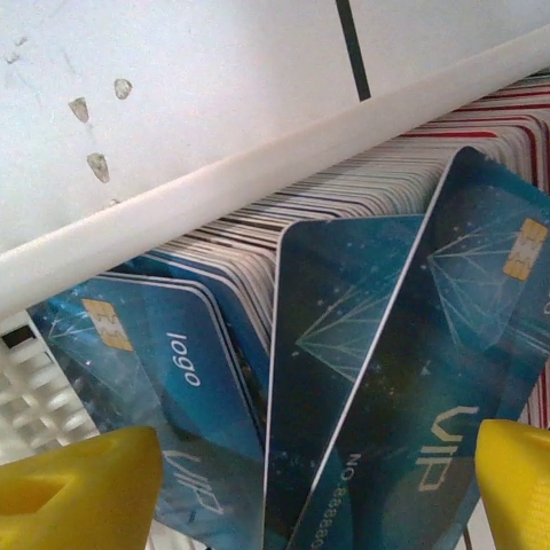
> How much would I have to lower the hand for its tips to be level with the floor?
The drop is 4.5 cm.
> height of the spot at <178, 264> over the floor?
It's 4.6 cm up.
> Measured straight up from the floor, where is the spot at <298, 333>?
It's 5.6 cm up.
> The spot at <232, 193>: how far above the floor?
It's 4.1 cm up.
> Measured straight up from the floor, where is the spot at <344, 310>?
Its height is 5.7 cm.
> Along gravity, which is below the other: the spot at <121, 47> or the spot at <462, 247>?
The spot at <121, 47> is lower.
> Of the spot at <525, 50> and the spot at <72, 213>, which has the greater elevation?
It's the spot at <525, 50>.
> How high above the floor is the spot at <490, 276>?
It's 5.8 cm up.
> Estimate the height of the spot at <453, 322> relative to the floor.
Its height is 5.8 cm.
